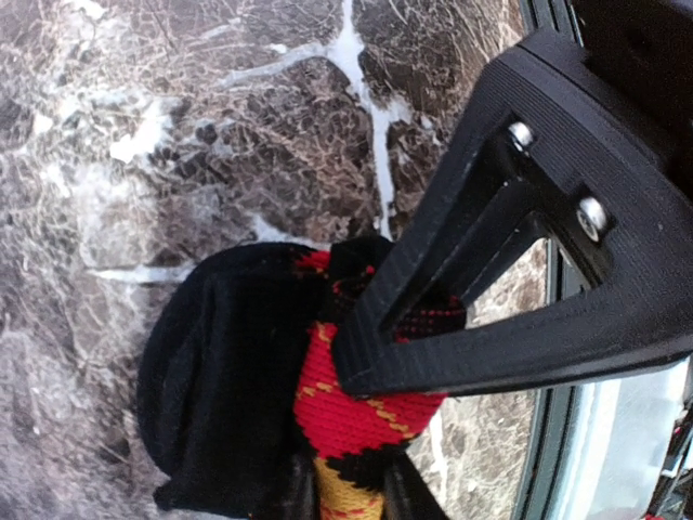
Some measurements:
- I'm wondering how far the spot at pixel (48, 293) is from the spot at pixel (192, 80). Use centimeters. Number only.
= 6.7
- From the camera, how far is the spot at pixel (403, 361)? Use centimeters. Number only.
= 7.2
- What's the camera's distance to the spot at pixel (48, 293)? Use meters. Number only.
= 0.072
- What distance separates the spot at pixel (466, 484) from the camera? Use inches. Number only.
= 5.5
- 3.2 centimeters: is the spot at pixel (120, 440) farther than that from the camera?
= Yes
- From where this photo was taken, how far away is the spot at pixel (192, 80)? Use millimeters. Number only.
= 88
